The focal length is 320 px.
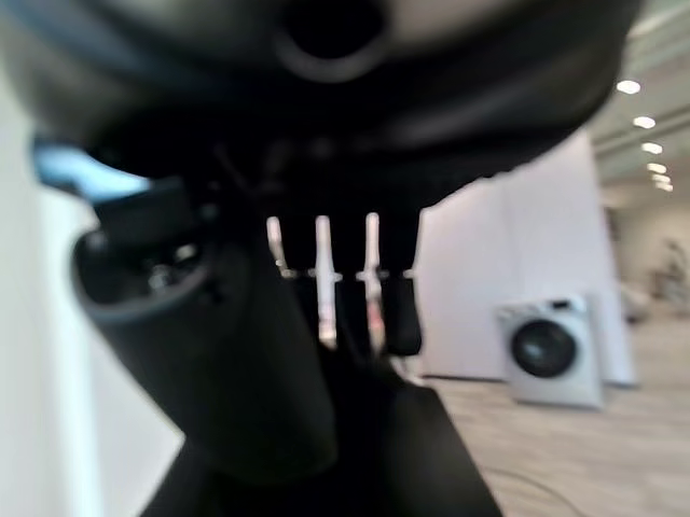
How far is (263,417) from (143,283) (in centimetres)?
3.7

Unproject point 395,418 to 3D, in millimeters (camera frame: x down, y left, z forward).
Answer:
(39, -13, 86)

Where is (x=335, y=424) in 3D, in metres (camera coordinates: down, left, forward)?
(0.042, 0.002, 0.087)

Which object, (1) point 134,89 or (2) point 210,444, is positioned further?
(2) point 210,444

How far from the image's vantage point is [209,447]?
0.226ft

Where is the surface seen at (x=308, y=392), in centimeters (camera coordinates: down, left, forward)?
(2.9, 0.8, 7.8)

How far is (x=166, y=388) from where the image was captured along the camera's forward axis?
6.0 cm

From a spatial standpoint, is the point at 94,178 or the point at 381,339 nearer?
the point at 94,178

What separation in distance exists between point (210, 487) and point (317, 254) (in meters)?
0.083

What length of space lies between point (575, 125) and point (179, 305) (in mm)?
77

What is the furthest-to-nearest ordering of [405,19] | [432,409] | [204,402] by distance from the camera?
[432,409] → [204,402] → [405,19]

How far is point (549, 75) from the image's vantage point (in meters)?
0.051

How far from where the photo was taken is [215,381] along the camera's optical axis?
6.2 cm

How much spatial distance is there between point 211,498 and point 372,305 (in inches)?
2.94

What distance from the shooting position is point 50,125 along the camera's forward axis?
0.168ft

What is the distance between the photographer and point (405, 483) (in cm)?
7.4

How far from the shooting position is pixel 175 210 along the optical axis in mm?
57

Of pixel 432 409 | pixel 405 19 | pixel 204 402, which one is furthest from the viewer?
pixel 432 409

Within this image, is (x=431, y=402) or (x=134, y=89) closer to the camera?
(x=134, y=89)

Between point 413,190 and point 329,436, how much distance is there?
6.5cm

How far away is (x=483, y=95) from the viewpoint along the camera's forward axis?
5.2 cm

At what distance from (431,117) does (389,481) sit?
77 mm

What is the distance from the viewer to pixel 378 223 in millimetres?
108
